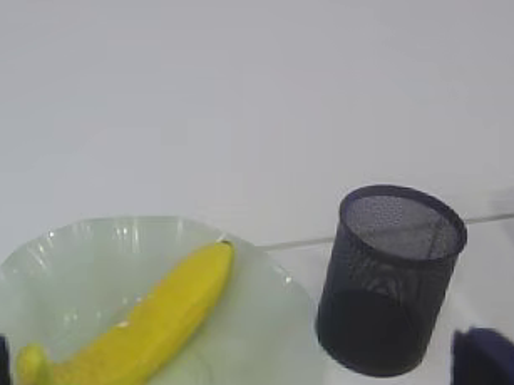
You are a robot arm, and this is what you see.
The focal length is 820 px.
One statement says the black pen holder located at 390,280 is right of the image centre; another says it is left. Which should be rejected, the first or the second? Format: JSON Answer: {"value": "the second"}
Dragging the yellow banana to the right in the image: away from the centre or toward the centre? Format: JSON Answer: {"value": "toward the centre"}
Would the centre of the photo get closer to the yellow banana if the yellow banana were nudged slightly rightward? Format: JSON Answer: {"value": "yes"}
